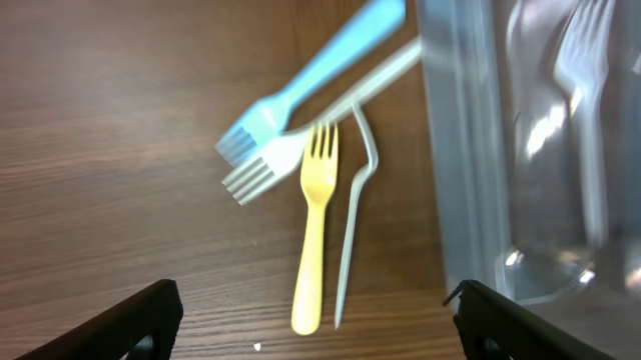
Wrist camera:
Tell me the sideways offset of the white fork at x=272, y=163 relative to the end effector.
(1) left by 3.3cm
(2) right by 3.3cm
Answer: 1
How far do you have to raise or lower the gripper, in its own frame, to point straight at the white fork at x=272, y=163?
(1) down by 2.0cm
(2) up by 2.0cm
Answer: 1
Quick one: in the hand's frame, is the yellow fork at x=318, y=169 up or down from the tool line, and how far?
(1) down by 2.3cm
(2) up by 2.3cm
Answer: 1
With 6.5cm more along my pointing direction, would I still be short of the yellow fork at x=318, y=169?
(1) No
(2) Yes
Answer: 2
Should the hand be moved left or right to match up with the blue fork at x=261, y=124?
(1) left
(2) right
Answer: 1
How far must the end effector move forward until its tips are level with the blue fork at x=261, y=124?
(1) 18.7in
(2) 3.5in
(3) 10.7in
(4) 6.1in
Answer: 4
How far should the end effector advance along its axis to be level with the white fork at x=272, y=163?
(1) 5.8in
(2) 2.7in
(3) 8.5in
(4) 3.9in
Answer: 1
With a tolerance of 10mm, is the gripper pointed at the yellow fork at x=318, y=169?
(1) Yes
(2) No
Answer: 2
